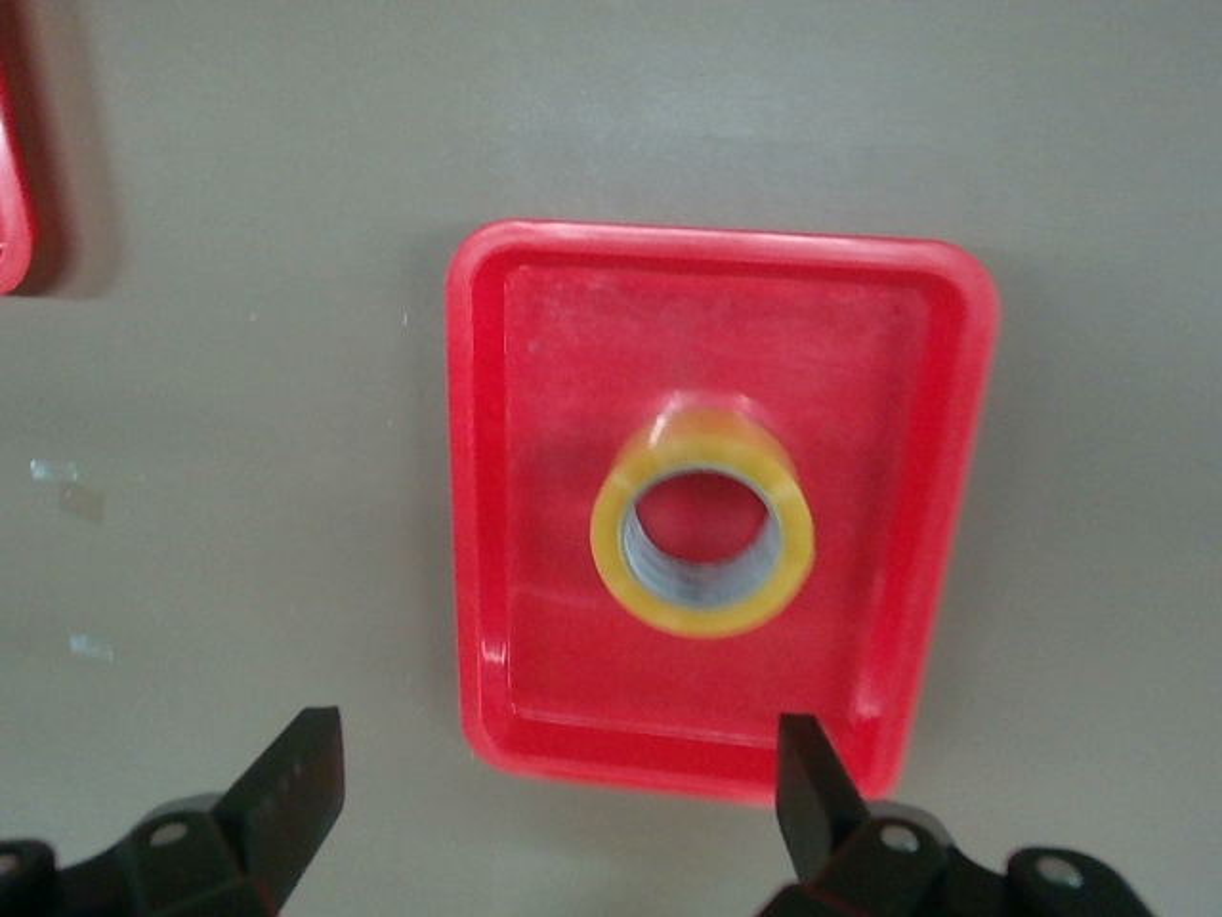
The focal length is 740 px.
Operator: Would you say the red tray at pixel (854, 339) is narrower than 0.2 m?
Robot: nope
Operator: Would the red tray at pixel (854, 339) need to be nudged right or left to be horizontally centred in the image?
Robot: left
Operator: In the picture, does the path from the tape to the red tray at pixel (854, 339) go down or up?
Robot: up
